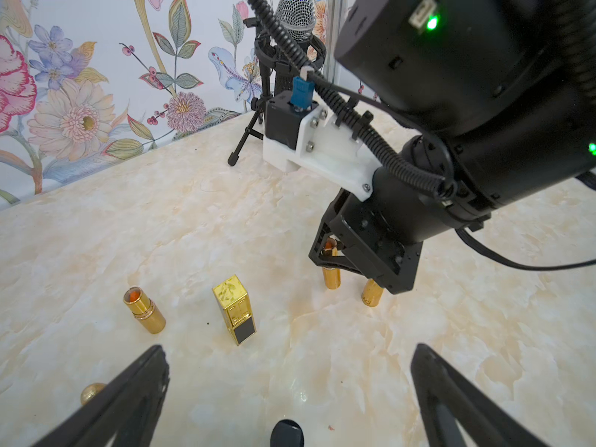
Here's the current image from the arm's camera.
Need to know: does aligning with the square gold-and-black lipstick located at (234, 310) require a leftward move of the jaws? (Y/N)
Y
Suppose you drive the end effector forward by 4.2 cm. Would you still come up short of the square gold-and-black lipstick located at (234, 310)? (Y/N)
Y
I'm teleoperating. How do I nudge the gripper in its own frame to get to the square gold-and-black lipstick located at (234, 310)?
left 4.7 cm, down 7.5 cm, forward 9.6 cm
